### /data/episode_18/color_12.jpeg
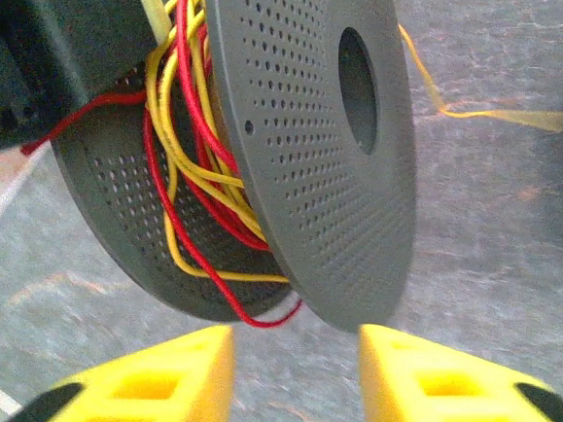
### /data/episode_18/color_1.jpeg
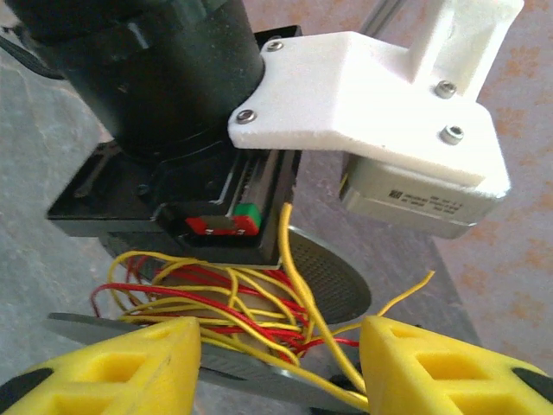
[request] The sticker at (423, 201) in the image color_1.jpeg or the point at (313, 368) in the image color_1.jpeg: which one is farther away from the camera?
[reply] point at (313, 368) in the image color_1.jpeg
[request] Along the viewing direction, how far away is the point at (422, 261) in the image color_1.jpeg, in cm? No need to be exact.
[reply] 64
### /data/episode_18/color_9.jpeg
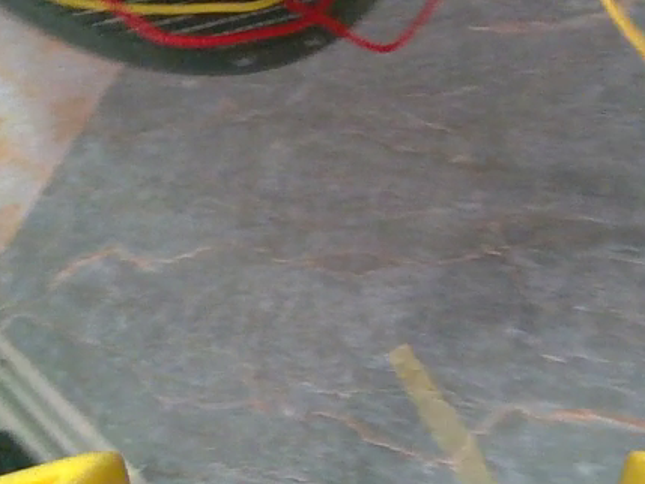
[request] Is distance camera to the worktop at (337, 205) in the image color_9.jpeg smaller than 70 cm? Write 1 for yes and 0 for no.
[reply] 1
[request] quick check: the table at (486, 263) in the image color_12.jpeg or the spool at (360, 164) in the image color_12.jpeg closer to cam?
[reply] spool
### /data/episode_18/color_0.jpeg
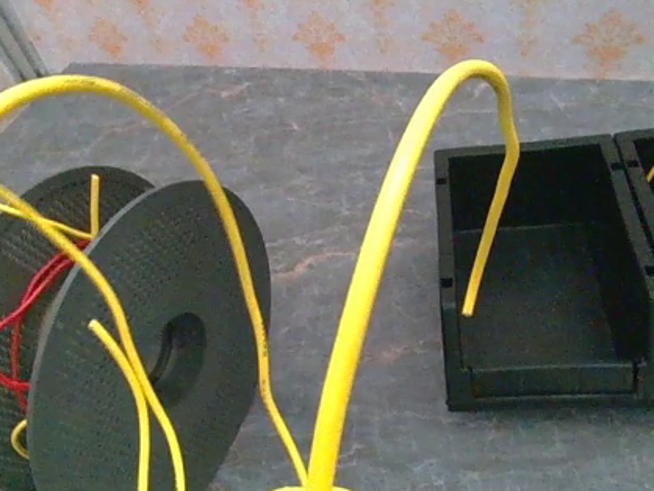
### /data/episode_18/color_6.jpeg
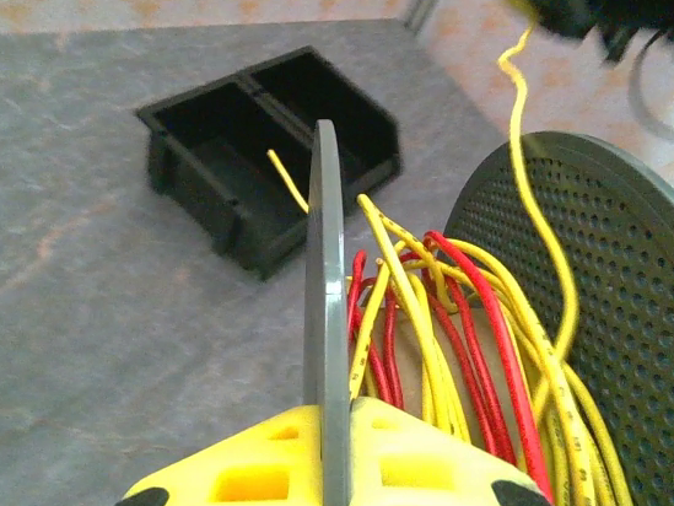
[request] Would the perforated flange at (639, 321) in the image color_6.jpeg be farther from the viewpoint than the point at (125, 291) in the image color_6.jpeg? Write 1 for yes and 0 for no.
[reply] 0
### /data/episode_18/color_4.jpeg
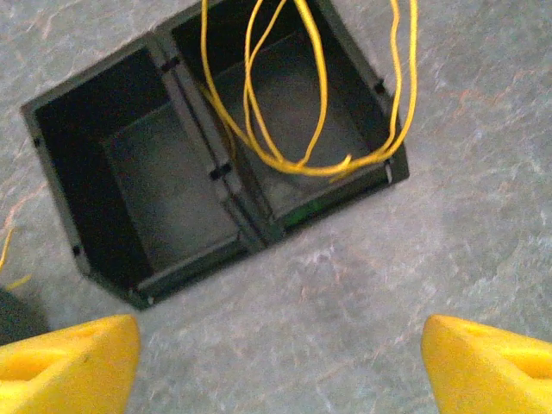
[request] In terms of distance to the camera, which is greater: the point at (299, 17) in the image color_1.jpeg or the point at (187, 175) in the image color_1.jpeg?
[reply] point at (299, 17) in the image color_1.jpeg
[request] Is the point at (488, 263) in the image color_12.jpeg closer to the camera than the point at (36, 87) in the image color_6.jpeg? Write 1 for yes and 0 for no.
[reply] 1
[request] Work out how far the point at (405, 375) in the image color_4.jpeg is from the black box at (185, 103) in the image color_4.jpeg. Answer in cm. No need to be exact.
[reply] 27
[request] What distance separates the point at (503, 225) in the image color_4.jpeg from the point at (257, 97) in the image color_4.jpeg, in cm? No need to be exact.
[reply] 23
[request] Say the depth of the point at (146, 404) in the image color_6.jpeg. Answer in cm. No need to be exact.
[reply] 36
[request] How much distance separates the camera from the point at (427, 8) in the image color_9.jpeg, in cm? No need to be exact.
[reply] 44
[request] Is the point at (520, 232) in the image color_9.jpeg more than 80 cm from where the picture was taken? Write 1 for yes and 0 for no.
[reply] 0
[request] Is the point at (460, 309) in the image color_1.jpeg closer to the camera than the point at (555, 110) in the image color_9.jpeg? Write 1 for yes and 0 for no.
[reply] 0
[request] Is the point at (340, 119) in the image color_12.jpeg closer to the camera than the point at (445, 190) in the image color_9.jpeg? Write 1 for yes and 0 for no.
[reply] 1
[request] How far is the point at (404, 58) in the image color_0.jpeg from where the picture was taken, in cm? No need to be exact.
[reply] 66
